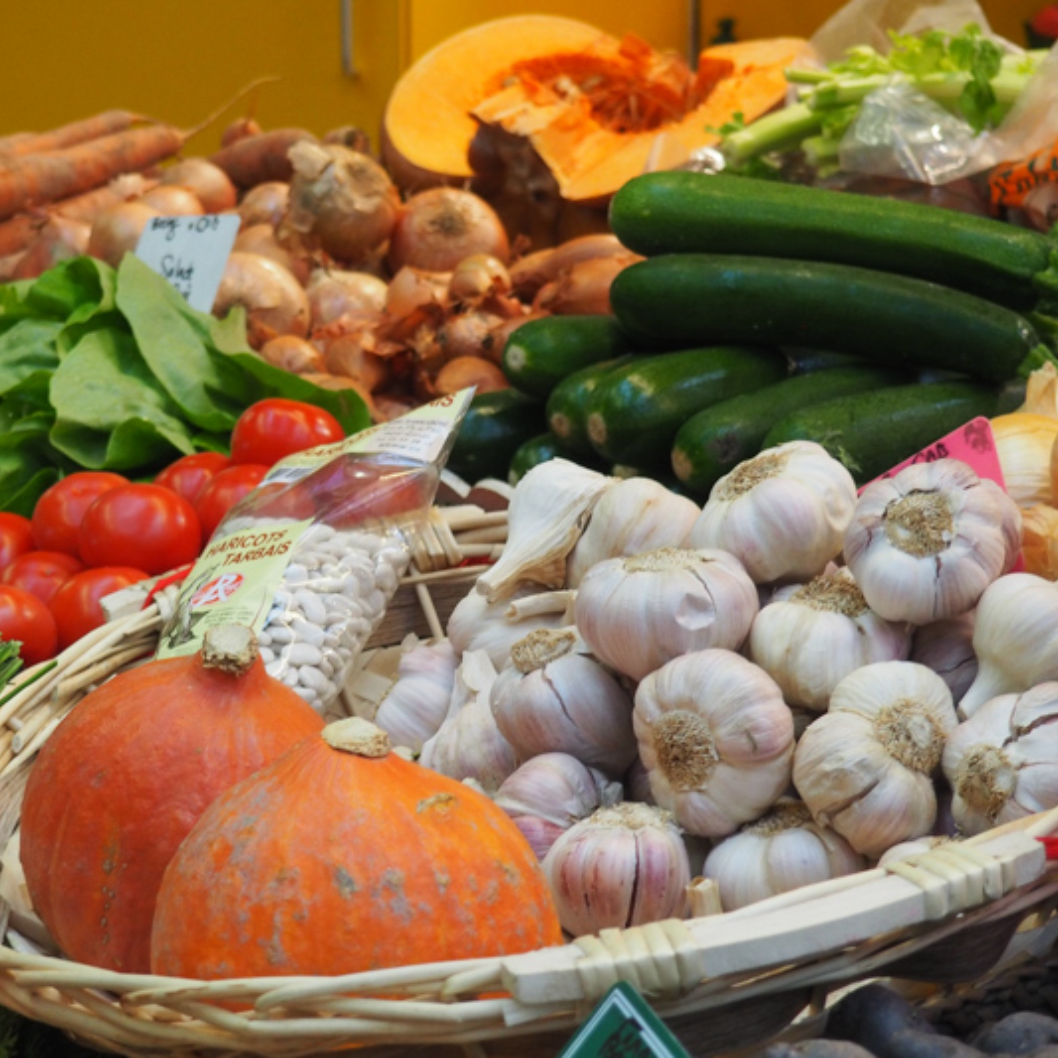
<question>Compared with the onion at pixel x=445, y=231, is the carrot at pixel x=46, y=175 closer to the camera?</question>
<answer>nope</answer>
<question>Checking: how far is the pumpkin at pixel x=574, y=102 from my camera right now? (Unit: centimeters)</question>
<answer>It's roughly 142.3 cm from the lens.</answer>
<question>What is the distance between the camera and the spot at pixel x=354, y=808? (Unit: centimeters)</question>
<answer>Approximately 67.4 cm.</answer>
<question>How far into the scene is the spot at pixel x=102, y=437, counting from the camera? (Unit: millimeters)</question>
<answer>Its depth is about 1122 mm.</answer>
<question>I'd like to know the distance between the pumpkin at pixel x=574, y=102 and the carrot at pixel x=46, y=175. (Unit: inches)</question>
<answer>It comes to 14.5 in.</answer>
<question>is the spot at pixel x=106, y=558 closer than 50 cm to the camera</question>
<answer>nope</answer>
